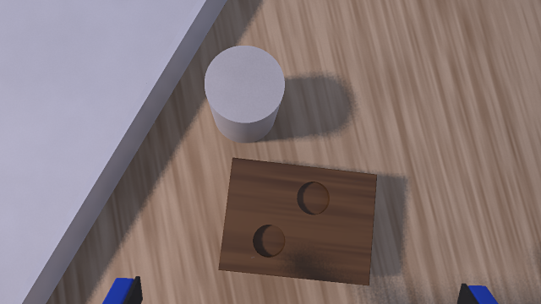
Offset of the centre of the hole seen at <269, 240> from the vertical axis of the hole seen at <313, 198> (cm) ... 3.1
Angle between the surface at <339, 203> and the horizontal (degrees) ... 0
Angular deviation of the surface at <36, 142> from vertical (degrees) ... 90
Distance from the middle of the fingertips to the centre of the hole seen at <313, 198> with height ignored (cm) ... 3.6
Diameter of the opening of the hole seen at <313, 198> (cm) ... 1.7
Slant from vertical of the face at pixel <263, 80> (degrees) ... 90
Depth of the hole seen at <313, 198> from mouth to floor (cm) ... 0.5
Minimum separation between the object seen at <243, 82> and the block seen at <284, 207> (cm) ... 1.4
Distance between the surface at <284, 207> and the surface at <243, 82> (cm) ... 6.6
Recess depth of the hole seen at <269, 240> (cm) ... 0.6
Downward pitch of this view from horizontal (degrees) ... 81
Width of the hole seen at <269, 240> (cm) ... 1.6
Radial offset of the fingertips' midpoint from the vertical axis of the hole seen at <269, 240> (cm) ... 1.1
